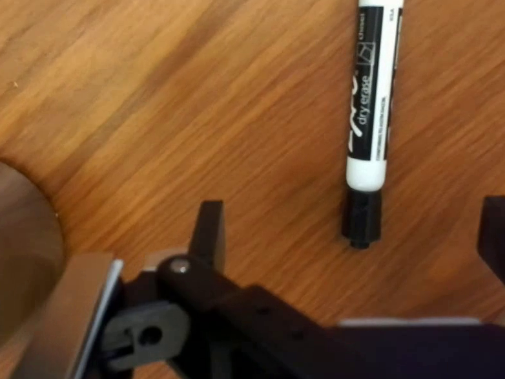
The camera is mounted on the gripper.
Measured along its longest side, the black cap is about 1 in.
